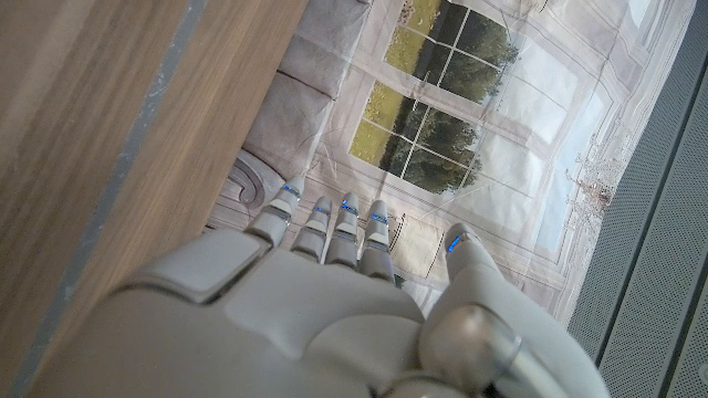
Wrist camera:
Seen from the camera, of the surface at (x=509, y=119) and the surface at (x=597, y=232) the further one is the surface at (x=597, y=232).
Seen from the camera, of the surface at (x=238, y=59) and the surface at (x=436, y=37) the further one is the surface at (x=436, y=37).
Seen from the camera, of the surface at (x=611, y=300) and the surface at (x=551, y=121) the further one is the surface at (x=611, y=300).
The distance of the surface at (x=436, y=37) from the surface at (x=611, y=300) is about 135 centimetres.
